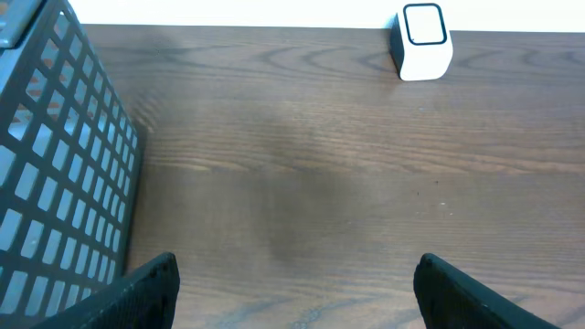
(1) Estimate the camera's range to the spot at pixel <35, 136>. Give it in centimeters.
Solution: 23.0 centimeters
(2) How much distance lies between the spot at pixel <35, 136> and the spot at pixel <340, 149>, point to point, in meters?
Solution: 0.376 meters
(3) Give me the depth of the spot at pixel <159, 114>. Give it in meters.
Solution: 0.514 meters
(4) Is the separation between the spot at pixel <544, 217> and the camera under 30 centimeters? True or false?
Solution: False
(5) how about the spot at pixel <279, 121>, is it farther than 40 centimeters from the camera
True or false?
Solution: True
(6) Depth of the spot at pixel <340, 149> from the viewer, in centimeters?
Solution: 48.3 centimeters
